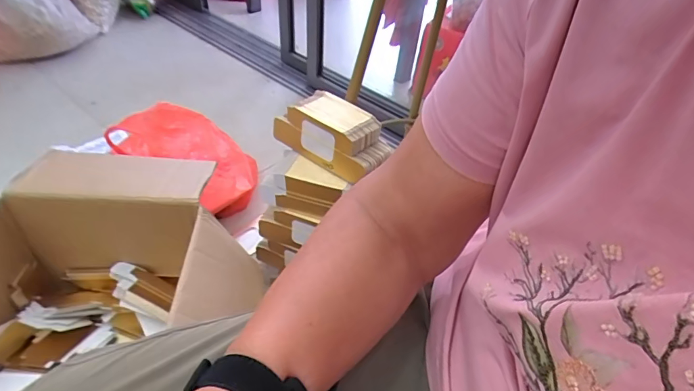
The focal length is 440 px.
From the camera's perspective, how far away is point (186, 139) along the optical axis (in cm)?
103.8

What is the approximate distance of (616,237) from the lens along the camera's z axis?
0.181 metres

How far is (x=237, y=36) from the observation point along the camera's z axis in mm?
1943

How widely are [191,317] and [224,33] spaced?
165.0 cm

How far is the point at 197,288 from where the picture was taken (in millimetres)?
611

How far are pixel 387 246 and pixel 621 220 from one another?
15.7 centimetres

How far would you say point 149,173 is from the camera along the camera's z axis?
0.833m

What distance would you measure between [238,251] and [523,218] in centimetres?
59.1

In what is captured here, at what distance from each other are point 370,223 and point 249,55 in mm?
1686

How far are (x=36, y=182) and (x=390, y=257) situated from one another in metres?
0.741

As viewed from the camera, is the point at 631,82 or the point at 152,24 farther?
the point at 152,24

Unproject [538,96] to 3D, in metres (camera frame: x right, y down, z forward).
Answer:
(0.091, -0.047, 0.207)

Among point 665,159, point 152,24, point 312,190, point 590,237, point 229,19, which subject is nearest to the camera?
point 665,159

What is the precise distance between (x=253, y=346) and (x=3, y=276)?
2.335ft

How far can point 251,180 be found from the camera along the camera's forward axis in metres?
1.087

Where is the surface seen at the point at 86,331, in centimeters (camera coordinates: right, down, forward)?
(-47.8, 25.0, 79.8)

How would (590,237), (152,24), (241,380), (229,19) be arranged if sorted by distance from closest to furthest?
(590,237) → (241,380) → (152,24) → (229,19)

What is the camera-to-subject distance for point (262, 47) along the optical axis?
1.895 metres

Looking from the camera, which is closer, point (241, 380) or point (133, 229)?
point (241, 380)

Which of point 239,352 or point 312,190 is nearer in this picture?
point 239,352

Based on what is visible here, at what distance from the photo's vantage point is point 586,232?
0.191 meters

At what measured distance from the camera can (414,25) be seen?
1.571m

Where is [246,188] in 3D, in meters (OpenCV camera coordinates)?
(-0.242, -0.017, 1.048)
